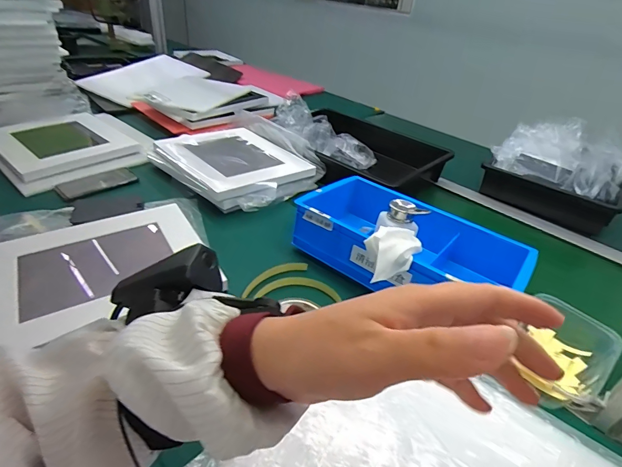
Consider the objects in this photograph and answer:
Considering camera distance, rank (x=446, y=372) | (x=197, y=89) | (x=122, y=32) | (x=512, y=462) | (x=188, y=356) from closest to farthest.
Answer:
(x=446, y=372) < (x=188, y=356) < (x=512, y=462) < (x=197, y=89) < (x=122, y=32)

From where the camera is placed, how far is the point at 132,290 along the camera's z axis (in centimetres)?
23.9

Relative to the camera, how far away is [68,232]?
599 mm

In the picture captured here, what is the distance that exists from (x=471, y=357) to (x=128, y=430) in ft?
0.622

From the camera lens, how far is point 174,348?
0.561ft

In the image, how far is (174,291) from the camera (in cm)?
22.3

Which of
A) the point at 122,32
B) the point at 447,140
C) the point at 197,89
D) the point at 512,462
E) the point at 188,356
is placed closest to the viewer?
the point at 188,356

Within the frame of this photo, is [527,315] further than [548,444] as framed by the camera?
No

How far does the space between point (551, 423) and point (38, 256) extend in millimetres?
716

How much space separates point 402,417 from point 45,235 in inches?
23.37

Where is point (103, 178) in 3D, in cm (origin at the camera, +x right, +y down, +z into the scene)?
(-45.4, -12.1, 80.4)

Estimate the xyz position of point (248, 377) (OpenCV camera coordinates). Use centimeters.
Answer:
(-3.1, 7.0, 18.0)

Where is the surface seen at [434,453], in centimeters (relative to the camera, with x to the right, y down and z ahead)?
(12.4, 22.1, 37.0)

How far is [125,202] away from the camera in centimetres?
74.5

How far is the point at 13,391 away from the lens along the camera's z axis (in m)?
0.198

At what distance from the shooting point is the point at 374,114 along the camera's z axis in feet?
4.720

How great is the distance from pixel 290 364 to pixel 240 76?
1552mm

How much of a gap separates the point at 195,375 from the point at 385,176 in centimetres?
87.3

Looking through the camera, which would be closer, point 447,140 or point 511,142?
point 511,142

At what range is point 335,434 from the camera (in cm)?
37.8

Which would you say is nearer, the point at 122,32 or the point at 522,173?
the point at 522,173

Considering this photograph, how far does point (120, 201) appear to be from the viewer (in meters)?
0.737

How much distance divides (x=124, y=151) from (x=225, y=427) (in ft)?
2.725
